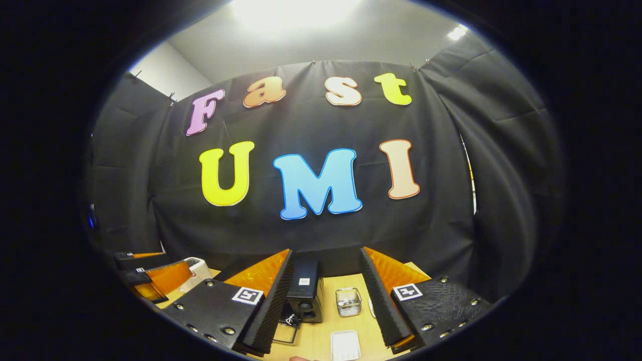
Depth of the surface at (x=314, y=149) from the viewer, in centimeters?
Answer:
~67.4 centimeters
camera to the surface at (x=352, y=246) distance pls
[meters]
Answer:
~0.641 meters
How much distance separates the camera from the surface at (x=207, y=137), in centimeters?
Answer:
~65.5 centimeters
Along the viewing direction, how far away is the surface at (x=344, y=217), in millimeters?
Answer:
~655 millimeters
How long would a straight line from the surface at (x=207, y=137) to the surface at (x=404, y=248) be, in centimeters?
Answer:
~117.4 centimeters
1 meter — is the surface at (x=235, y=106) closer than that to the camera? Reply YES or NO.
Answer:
YES
